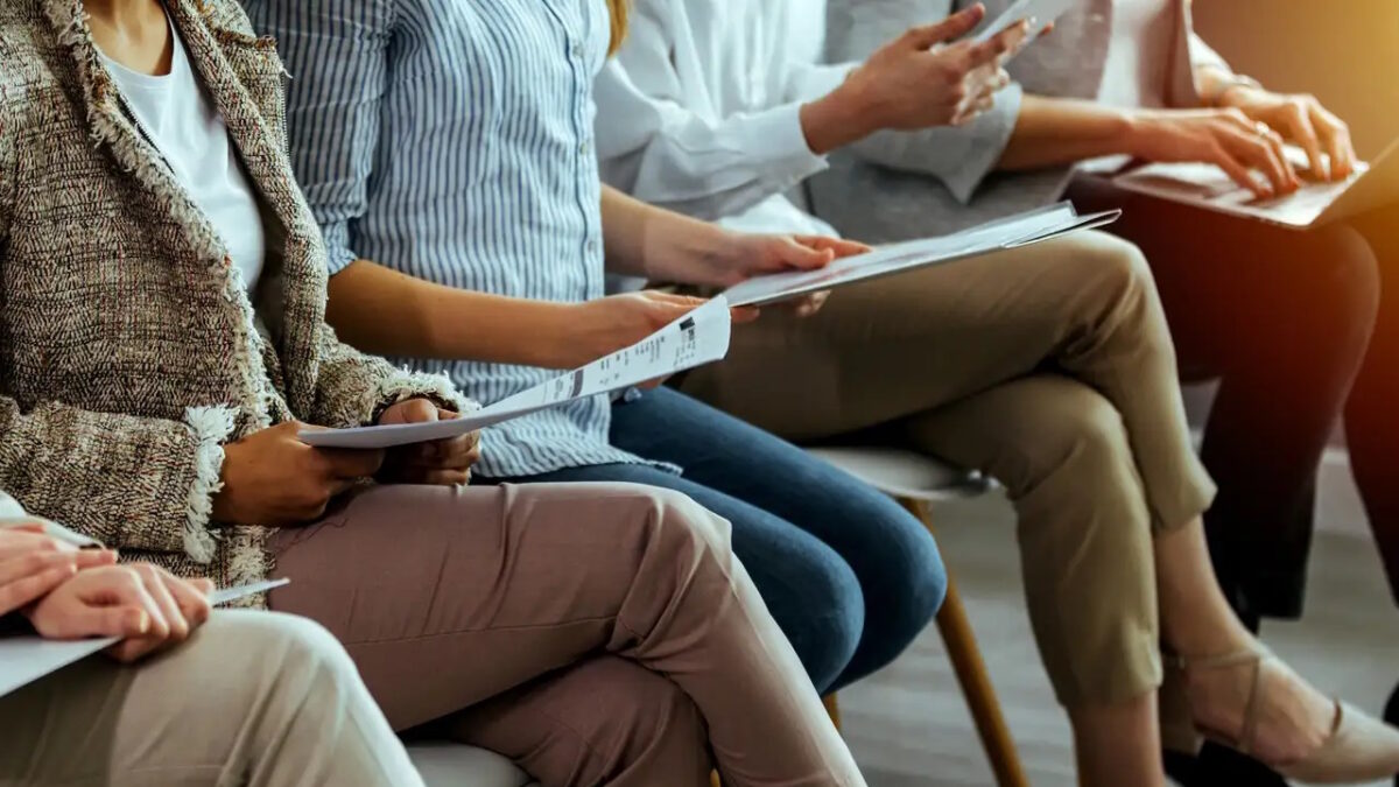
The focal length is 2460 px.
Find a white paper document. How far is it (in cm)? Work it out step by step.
Pixel: (569, 387)
Endpoints: (306, 441), (729, 332)
Size in the image = √((729 − 306)² + (441 − 332)²) = 437 px
Actual size ≈ 27.0 cm
Distance = focal length × actual size ÷ size in the image = 2460 × 27.0 ÷ 437 = 152.0 cm
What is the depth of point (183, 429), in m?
1.554
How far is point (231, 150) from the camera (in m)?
1.667
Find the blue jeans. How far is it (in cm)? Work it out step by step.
Pixel: (791, 531)
Endpoints: (618, 405), (921, 627)
Size in the image = √((921 − 618)² + (627 − 405)²) = 376 px
Actual size ≈ 29.1 cm
Distance = focal length × actual size ÷ size in the image = 2460 × 29.1 ÷ 376 = 190.4 cm
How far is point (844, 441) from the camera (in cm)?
210.3
